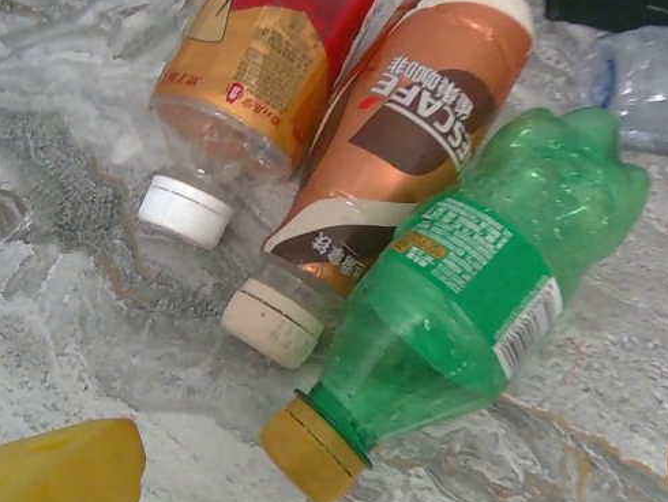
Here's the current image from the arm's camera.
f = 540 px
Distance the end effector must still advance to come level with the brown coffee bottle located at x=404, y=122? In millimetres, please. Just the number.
114

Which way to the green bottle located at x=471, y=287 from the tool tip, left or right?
right

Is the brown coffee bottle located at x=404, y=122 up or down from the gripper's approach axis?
up

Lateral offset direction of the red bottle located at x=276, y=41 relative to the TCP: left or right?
left

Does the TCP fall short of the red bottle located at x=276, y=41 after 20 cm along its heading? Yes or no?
No

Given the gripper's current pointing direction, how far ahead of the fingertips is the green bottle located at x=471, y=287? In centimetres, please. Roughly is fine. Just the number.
6

